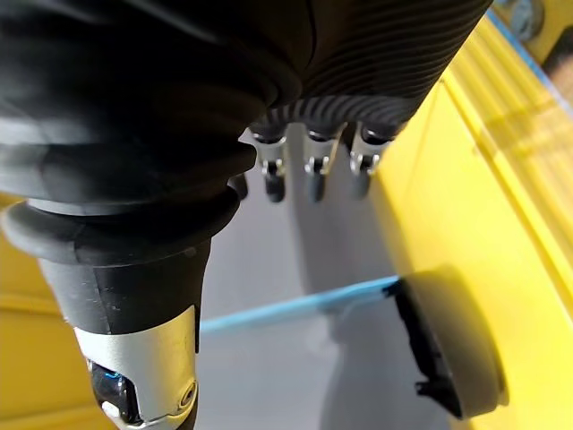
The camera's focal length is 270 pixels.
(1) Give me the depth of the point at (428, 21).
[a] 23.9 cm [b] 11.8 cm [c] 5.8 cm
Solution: c
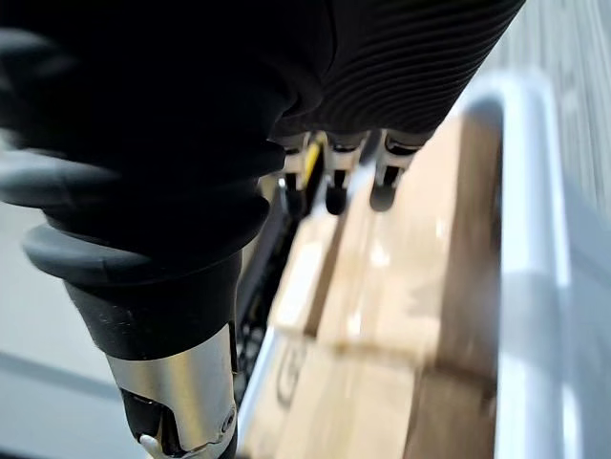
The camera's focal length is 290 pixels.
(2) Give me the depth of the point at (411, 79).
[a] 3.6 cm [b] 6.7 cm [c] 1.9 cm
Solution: b
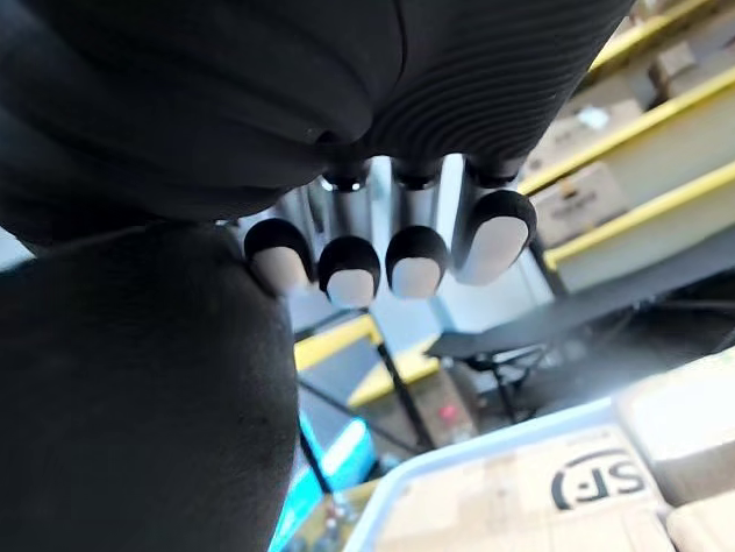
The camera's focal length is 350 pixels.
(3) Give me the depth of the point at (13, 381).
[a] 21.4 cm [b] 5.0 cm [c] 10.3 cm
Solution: b
